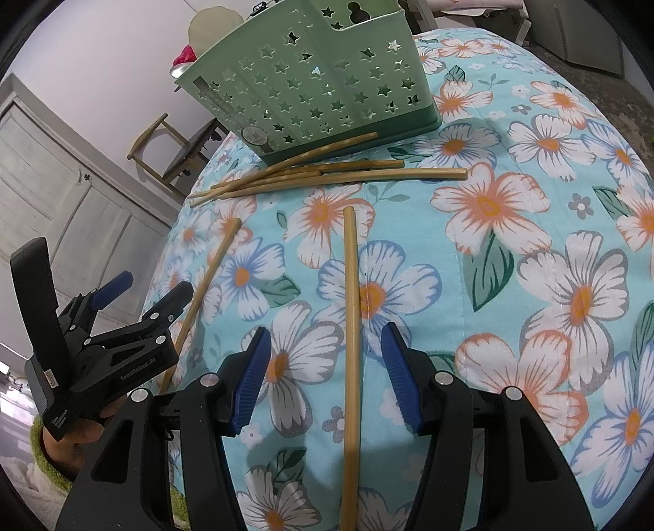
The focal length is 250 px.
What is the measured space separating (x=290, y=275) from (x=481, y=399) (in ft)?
0.419

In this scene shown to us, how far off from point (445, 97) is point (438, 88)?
0.019 m

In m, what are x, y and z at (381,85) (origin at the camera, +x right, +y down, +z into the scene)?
(0.041, -0.131, 0.139)

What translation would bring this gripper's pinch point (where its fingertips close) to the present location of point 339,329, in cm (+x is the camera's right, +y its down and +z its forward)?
(0.7, -0.6, -0.2)

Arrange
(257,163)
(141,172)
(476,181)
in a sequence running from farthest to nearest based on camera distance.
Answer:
(141,172) → (257,163) → (476,181)

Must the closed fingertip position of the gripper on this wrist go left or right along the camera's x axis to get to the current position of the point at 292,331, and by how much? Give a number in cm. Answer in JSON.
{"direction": "left", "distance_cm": 1.9}

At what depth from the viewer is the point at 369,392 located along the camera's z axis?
106 millimetres

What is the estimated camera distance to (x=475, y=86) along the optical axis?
0.151m

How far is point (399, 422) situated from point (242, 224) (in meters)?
0.198

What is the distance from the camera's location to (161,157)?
1.261 metres

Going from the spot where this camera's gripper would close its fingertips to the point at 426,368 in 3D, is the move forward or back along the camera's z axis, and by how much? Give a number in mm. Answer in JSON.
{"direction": "back", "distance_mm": 49}

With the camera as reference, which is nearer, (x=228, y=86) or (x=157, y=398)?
(x=157, y=398)

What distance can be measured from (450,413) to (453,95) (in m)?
0.240

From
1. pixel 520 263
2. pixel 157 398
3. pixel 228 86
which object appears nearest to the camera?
pixel 157 398

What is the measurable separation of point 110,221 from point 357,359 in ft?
6.099

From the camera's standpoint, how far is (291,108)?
0.544ft

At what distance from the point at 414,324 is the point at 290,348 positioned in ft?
0.227

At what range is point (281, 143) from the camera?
0.682 ft

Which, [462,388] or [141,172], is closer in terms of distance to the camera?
[462,388]

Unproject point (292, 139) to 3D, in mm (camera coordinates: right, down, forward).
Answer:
(-27, -115, 200)

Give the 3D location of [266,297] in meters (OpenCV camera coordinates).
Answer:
(-0.038, 0.018, 0.162)

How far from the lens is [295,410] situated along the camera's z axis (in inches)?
4.65

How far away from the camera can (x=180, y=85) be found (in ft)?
0.464

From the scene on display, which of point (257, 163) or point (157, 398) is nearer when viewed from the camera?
point (157, 398)

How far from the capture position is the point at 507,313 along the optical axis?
8.8cm

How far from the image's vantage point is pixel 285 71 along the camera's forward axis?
0.132m

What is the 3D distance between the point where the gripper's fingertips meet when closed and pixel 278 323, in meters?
0.034
